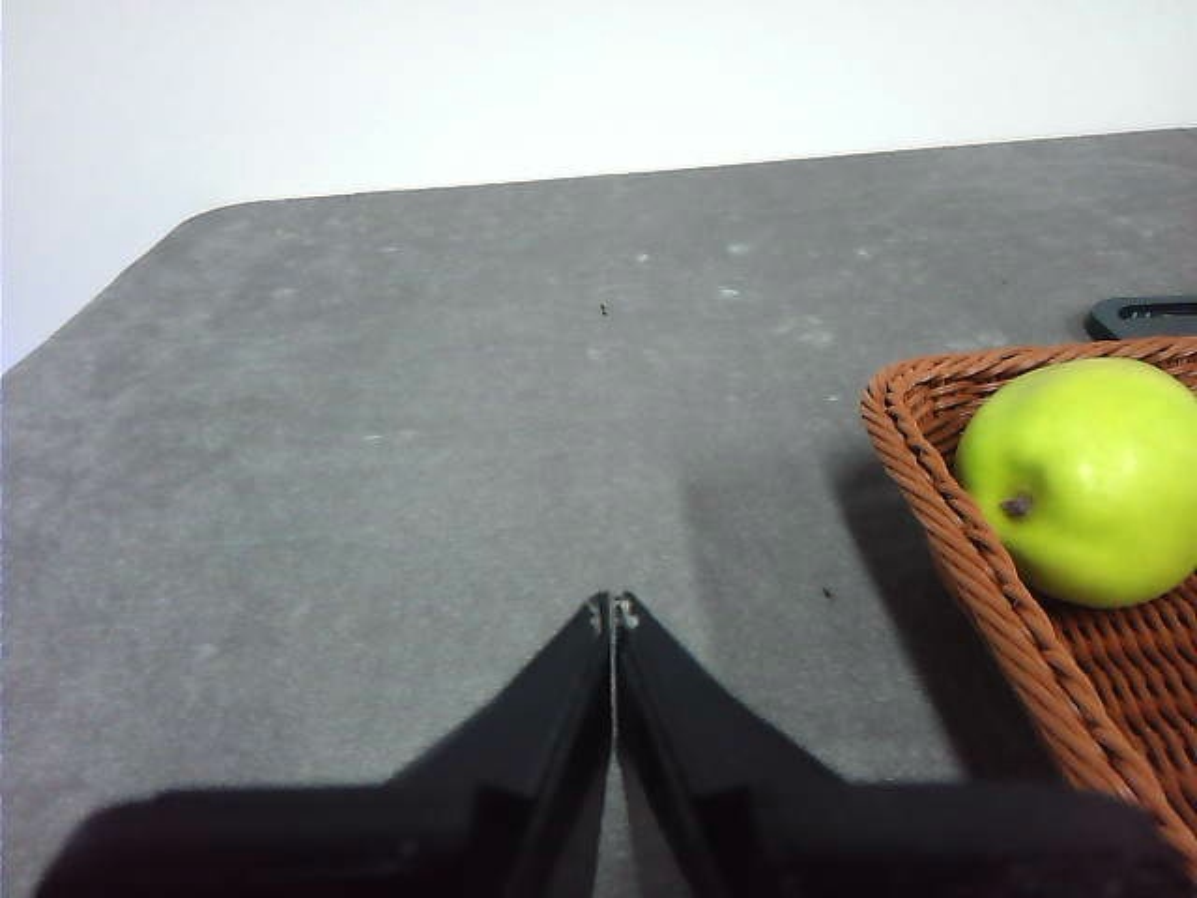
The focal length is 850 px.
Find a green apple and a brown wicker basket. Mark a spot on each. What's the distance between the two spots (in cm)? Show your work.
Green apple: pixel (1087, 477), depth ≈ 22.7 cm
Brown wicker basket: pixel (971, 562), depth ≈ 21.2 cm
Offset across the image ≈ 4.2 cm
Depth offset = 22.7 − 21.2 = 1.5 cm
Straight-line distance = √(offset across the image² + depth offset²) = √(4.2² + 1.5²) = 4.5 cm
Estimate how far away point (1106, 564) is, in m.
0.23
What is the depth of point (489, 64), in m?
0.67
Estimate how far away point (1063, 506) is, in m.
0.23
